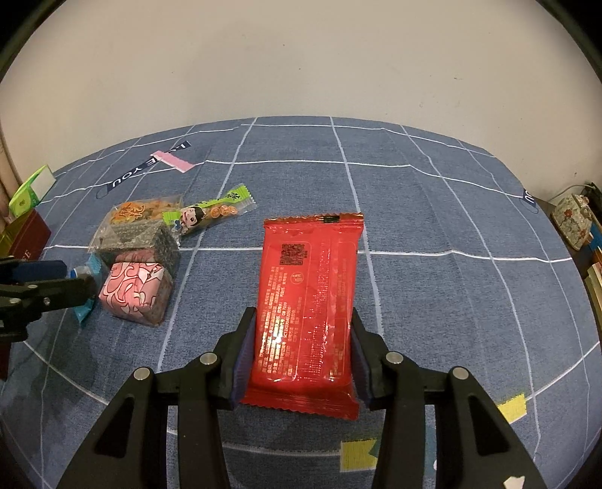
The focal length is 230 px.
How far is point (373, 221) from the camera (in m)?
0.18
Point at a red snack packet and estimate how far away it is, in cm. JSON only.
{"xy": [301, 364], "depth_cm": 9.4}
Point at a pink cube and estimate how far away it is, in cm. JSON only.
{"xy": [136, 291], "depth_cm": 11.1}
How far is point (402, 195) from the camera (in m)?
0.20
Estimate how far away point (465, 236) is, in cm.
17.1
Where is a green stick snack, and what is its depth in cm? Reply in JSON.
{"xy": [207, 213], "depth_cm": 16.9}
